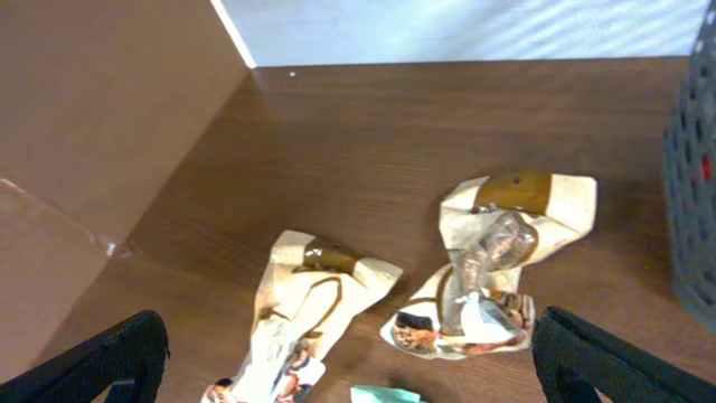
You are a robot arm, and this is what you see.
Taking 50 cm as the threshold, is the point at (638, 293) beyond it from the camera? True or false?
false
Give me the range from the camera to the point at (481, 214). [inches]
roughly 13.8 in
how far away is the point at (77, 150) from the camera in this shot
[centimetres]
roughly 45.7 cm
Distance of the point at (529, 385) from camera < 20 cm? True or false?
false
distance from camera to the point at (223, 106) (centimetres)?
roughly 66.9 cm
